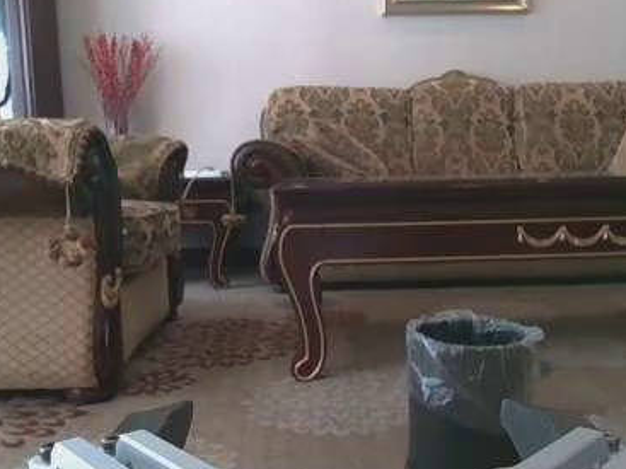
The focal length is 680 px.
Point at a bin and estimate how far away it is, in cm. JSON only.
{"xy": [468, 379], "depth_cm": 108.7}
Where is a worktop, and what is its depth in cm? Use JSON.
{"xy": [567, 224], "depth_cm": 169.2}
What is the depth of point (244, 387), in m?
1.71
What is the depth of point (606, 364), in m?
1.81
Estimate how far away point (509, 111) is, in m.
3.46
